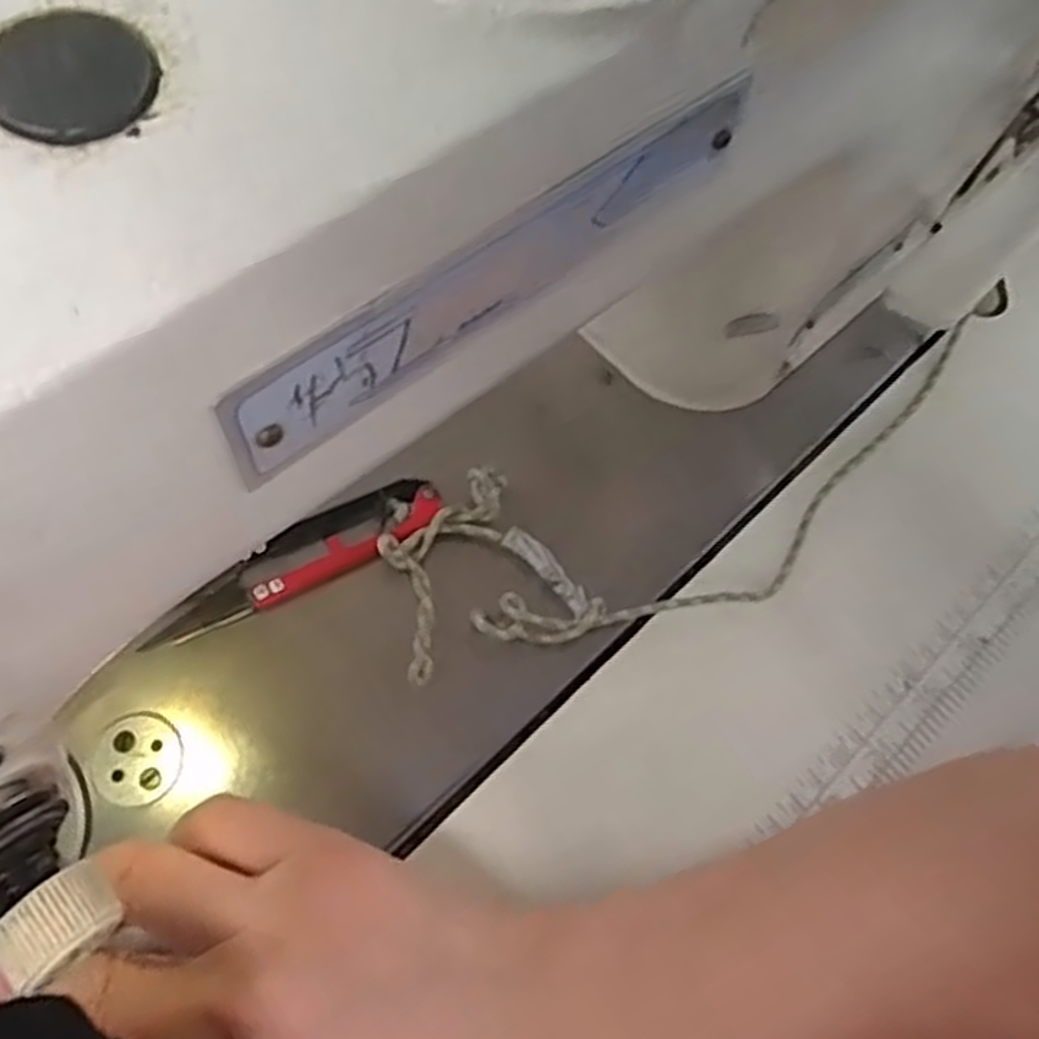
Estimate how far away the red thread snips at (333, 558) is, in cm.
31.9
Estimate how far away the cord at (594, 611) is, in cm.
34.0
